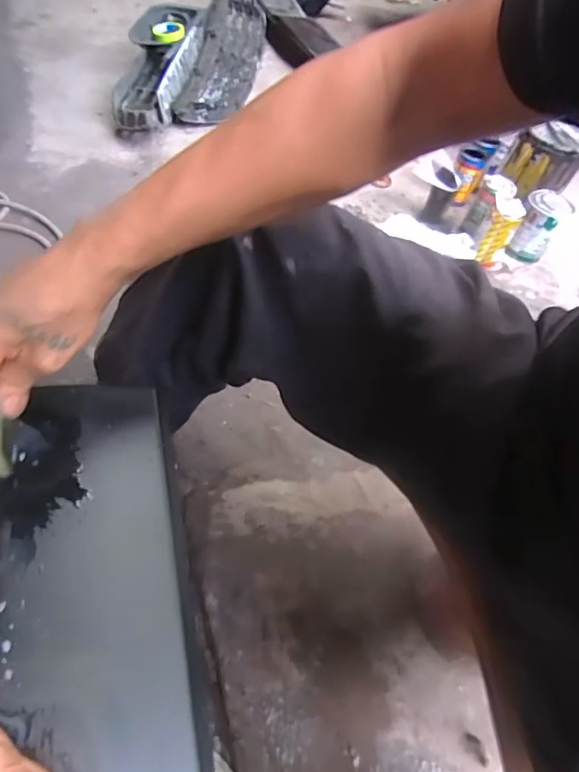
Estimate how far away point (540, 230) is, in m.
1.06
